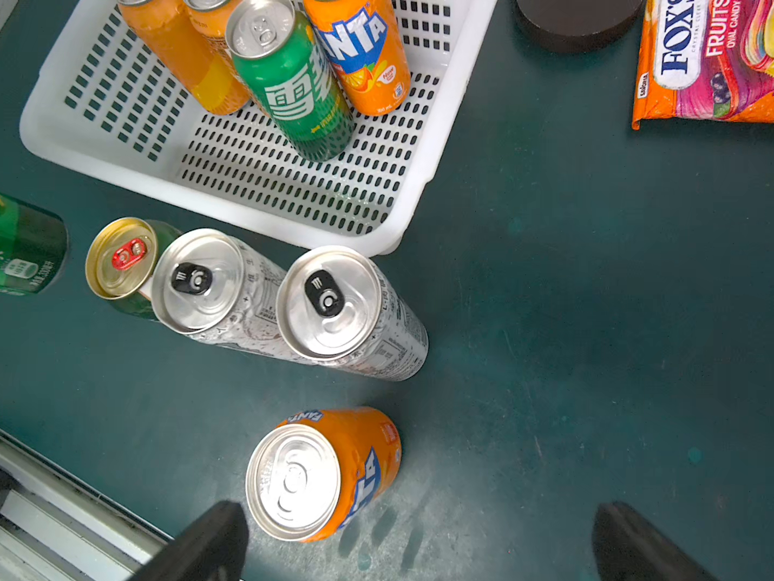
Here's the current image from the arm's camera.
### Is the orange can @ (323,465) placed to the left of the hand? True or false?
true

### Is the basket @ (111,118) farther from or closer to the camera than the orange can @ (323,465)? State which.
farther

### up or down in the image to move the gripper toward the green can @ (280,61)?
up

